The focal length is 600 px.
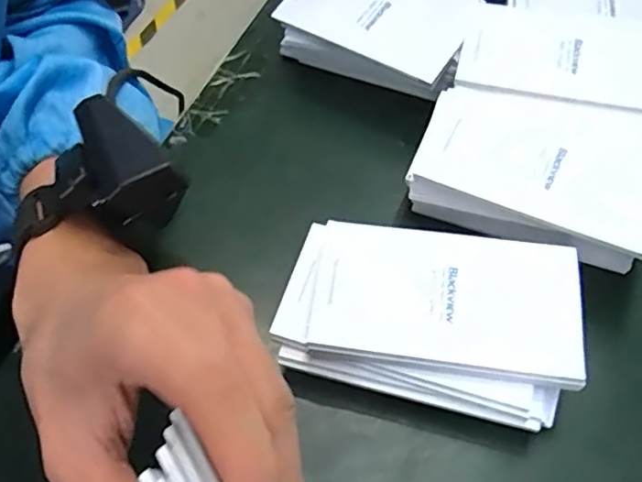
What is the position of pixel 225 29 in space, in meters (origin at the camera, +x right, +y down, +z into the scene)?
(-0.244, -0.541, 1.528)

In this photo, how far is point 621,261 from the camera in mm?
325

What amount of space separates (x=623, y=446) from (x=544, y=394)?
0.156ft

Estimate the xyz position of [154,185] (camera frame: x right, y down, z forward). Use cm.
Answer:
(-7.1, -2.3, 25.2)

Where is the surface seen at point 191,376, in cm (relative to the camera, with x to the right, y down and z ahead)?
(-3.6, 3.8, 16.7)

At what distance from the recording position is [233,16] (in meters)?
1.510

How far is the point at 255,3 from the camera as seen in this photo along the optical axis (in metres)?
1.477

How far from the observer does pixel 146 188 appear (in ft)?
0.826

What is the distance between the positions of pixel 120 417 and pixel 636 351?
0.813 feet

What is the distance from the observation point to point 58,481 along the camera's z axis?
0.200 meters

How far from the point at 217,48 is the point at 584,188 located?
1.385 metres

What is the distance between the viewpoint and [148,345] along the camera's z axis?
17.5 centimetres

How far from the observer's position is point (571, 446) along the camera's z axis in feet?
0.913

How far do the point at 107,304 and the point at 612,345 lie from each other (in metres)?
0.247

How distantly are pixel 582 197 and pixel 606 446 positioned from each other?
0.125 meters

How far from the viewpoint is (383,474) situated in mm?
268

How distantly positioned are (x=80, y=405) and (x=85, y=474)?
2.2 cm

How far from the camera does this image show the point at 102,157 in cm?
25.6

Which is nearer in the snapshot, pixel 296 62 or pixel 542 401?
pixel 542 401

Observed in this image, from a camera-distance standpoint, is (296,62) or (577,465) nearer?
(577,465)

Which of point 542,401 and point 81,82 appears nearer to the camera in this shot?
point 542,401

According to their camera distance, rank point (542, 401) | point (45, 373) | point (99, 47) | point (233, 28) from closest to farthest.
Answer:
point (45, 373) < point (542, 401) < point (99, 47) < point (233, 28)

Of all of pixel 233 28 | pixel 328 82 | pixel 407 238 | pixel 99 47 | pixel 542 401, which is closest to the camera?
pixel 542 401
